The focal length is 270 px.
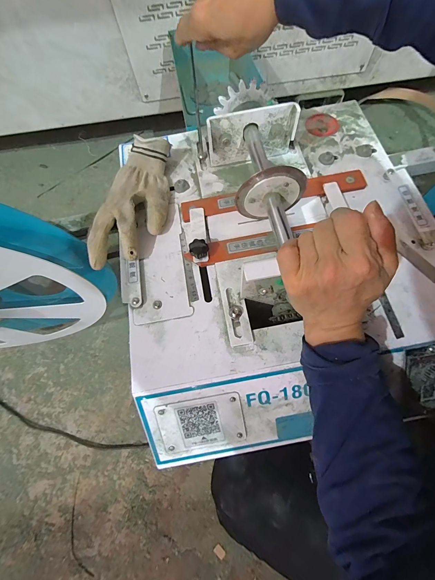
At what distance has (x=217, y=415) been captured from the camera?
0.320 metres

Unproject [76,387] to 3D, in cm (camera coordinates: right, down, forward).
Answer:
(-36.2, 25.0, 68.8)

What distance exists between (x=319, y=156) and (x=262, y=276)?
0.926 ft

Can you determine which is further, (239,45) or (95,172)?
(95,172)

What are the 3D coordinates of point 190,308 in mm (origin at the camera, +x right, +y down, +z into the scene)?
(-35, 24, 337)

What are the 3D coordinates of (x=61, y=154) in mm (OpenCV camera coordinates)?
(-574, -499, 986)

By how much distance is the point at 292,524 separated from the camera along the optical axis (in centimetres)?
34.1

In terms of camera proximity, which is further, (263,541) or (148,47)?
(148,47)

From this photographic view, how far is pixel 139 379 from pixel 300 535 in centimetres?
28.8

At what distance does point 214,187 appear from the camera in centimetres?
40.0

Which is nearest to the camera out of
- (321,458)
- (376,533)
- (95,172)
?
(376,533)

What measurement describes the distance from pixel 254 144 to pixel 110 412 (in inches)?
25.86

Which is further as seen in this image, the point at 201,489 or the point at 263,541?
the point at 201,489

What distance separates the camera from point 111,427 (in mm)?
644

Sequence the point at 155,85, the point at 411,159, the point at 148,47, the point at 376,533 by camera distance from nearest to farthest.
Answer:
the point at 376,533
the point at 411,159
the point at 148,47
the point at 155,85

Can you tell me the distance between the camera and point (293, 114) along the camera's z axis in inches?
13.90

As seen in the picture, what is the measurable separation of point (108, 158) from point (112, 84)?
0.830ft

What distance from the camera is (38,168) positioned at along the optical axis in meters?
0.975

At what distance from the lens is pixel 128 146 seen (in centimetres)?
44.7

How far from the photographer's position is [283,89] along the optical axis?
2.692 ft

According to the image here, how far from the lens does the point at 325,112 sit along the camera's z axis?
0.443 meters

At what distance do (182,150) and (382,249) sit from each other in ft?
1.154

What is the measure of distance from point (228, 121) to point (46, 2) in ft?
2.136
